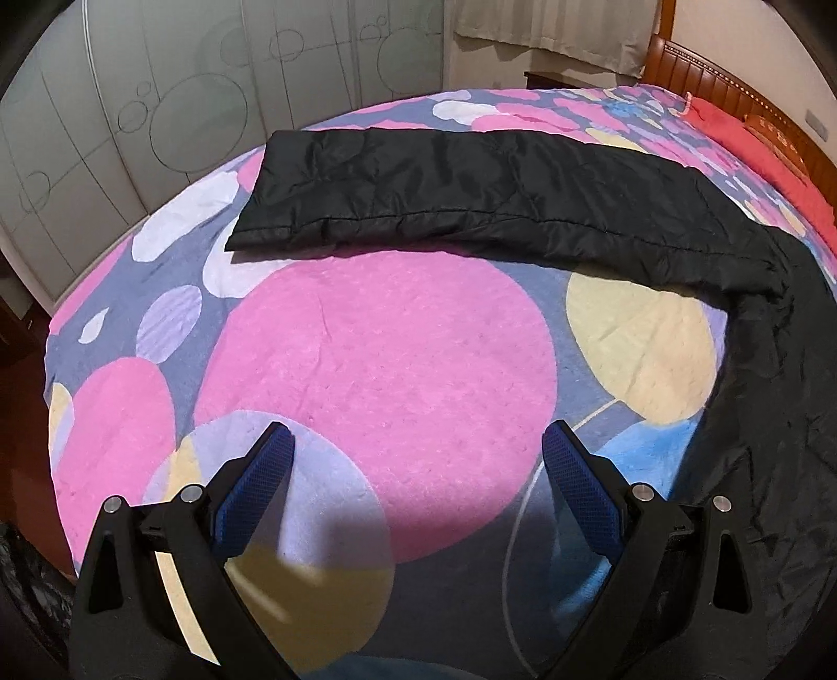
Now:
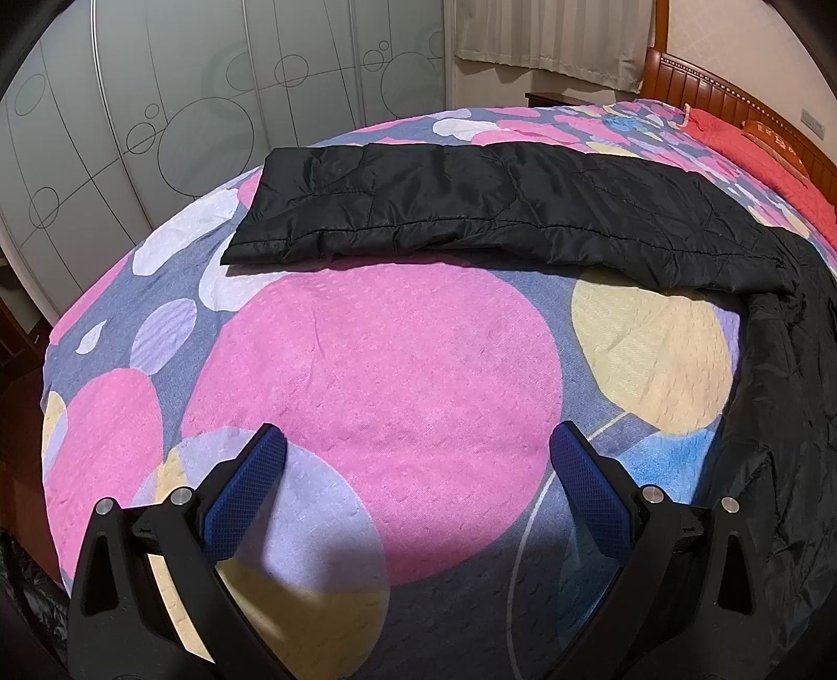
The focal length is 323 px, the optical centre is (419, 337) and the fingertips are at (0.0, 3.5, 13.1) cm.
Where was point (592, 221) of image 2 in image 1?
[589, 216]
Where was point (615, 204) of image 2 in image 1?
[612, 200]
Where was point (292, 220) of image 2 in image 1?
[296, 207]
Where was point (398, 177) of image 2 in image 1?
[401, 166]
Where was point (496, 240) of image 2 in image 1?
[495, 234]
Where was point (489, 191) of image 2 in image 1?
[490, 183]
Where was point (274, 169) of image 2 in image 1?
[275, 153]
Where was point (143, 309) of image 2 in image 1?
[146, 296]
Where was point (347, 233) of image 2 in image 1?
[351, 222]
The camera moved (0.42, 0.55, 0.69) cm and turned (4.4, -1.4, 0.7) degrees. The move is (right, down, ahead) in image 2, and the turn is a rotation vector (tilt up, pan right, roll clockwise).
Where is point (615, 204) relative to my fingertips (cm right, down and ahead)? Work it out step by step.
In image 1: (612, 200)
Lens distortion: too large to triangulate
Depth ≈ 16.3 cm
Right of the camera ≈ 12.3 cm
Down from the camera ≈ -8.3 cm
From the fingertips = (right, down, depth) - fingertips = (12.3, -8.3, 16.3) - (0.0, 3.5, 13.1) = (12.3, -11.8, 3.2) cm
Between the fingers? no
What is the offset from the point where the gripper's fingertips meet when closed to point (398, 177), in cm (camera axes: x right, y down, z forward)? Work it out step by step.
In image 1: (401, 166)
Lens distortion: too large to triangulate
Depth ≈ 18.1 cm
Right of the camera ≈ -1.3 cm
Down from the camera ≈ -9.8 cm
From the fingertips = (right, down, depth) - fingertips = (-1.3, -9.8, 18.1) - (0.0, 3.5, 13.1) = (-1.3, -13.3, 5.0) cm
Between the fingers? no
